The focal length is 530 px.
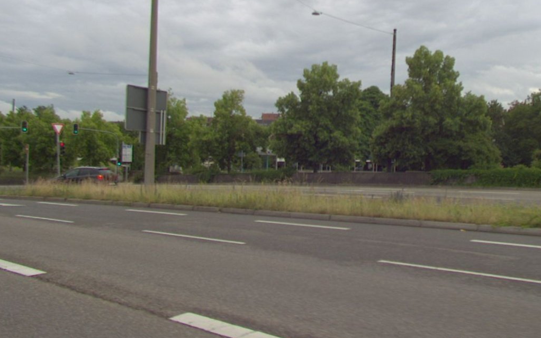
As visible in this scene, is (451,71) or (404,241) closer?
(404,241)

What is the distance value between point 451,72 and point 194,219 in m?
26.5

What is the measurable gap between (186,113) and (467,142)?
33.5 m

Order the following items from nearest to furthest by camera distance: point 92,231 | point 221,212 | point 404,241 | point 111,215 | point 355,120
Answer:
point 404,241, point 92,231, point 111,215, point 221,212, point 355,120

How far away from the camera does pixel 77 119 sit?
2633 inches

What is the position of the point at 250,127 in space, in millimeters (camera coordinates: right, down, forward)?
(-1767, -3876, 50846)

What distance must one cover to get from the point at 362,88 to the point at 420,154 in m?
9.75

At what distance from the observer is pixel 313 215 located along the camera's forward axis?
15.4 m

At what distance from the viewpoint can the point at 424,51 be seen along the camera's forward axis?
119 feet

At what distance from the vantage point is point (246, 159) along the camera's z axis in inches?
1923

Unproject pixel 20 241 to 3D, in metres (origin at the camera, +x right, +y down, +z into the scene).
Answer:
(-4.62, 1.31, 10.51)

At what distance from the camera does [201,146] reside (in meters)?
50.5

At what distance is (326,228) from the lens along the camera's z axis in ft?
43.8

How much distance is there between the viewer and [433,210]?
13474mm

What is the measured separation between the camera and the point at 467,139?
3381 cm

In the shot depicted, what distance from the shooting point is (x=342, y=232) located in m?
12.4

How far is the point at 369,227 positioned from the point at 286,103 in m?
29.8

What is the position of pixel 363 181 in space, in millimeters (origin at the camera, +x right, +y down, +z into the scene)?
(6856, 922, 38060)

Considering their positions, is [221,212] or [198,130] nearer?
[221,212]

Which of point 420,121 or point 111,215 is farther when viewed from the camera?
point 420,121

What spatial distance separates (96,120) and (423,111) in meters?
44.2

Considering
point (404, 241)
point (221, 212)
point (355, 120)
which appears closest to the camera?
point (404, 241)

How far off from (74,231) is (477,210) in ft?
35.4
